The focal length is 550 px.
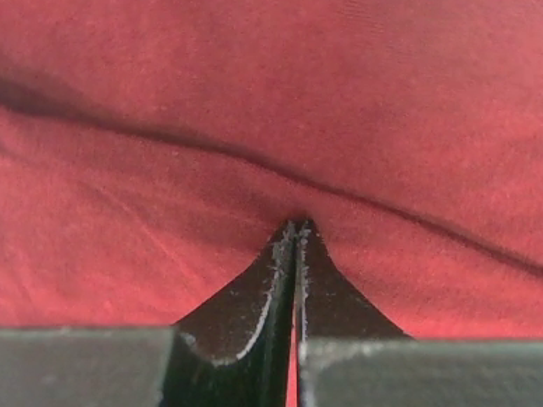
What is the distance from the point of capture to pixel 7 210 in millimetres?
163

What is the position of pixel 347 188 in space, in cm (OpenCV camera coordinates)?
(2.1, -0.4, 14.5)

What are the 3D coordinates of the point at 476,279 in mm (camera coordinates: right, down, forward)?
(58, 21, 151)

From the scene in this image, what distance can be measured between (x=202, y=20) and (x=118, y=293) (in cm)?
8.9

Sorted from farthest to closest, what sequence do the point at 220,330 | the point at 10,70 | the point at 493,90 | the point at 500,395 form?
1. the point at 10,70
2. the point at 493,90
3. the point at 220,330
4. the point at 500,395

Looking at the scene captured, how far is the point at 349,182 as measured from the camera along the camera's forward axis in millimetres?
143

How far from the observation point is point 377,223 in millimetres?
149

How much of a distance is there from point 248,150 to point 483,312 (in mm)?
83

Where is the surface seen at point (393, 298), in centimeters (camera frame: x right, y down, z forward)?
(3.6, 2.8, 15.8)

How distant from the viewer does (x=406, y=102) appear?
0.128 m

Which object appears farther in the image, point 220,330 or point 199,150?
point 199,150

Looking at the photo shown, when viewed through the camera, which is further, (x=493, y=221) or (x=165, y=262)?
(x=165, y=262)

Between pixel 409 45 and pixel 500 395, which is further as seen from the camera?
pixel 409 45

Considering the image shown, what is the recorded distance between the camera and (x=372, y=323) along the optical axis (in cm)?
8.3

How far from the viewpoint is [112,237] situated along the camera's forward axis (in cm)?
16.1

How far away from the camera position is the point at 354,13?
12.1 centimetres

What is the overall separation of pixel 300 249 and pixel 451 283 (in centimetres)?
5.3

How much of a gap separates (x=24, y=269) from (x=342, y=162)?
4.06 inches

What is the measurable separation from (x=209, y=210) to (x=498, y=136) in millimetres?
77

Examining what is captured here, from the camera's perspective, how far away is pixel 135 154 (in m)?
0.147

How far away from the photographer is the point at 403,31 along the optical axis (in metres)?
0.121

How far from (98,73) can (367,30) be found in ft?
0.218

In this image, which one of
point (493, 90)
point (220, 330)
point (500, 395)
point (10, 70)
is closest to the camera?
point (500, 395)
